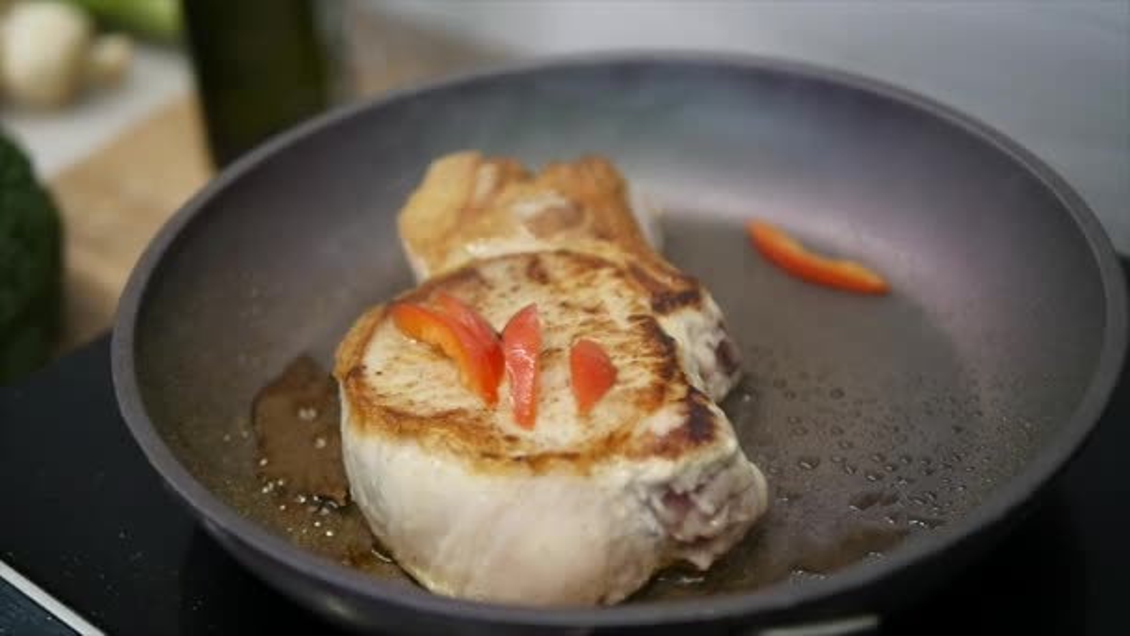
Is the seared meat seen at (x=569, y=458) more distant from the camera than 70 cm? No.
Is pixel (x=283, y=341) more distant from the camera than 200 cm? No.
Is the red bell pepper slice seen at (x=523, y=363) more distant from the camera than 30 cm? Yes.
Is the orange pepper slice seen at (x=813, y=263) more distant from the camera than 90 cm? No.
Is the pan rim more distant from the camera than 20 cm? Yes.
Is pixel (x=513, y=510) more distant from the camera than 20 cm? Yes.
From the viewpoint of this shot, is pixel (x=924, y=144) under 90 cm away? Yes.
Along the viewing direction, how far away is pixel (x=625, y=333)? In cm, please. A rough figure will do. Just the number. 58
